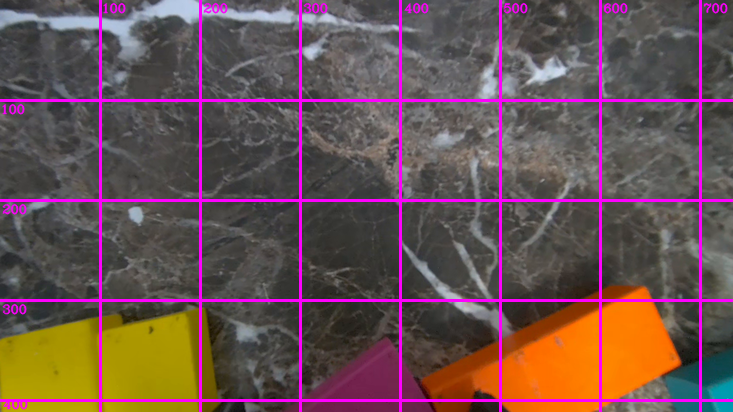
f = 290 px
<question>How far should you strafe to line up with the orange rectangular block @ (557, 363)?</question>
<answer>7.1 centimetres to the right</answer>
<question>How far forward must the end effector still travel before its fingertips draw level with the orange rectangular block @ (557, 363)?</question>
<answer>0.9 centimetres</answer>
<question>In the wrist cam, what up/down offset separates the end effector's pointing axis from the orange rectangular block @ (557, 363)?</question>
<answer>0.8 centimetres up</answer>
